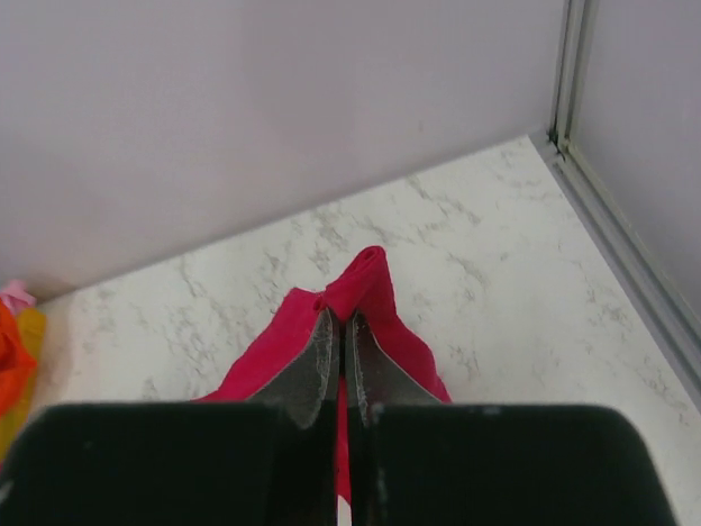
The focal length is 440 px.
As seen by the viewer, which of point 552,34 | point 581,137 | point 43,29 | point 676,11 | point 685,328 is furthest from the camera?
point 581,137

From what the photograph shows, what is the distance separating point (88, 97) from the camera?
52.5cm

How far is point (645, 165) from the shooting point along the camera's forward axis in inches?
20.71

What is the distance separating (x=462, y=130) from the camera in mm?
676

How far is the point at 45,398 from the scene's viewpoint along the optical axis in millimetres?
705

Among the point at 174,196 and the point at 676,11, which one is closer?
the point at 676,11

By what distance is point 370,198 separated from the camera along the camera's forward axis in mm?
722

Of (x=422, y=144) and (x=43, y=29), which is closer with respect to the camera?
(x=43, y=29)

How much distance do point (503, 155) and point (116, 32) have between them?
21.52 inches

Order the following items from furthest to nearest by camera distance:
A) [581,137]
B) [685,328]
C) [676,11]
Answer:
1. [581,137]
2. [685,328]
3. [676,11]

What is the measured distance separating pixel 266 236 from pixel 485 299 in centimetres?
37.3

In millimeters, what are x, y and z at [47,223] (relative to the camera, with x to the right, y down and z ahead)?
(-470, -62, 674)

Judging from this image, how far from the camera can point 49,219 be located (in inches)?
26.31

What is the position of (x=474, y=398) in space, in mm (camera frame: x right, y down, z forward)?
(146, 159, 517)

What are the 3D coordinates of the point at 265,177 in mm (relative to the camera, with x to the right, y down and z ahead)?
(-131, -133, 681)

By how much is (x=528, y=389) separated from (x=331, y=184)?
420mm

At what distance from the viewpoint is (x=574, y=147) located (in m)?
0.683

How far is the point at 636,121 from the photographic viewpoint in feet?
1.695

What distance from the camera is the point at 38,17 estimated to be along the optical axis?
0.449 m

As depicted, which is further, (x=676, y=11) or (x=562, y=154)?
(x=562, y=154)

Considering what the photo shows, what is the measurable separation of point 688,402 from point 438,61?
48.9cm

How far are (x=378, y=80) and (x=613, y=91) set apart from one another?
29.6 cm

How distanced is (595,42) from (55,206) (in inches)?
30.73
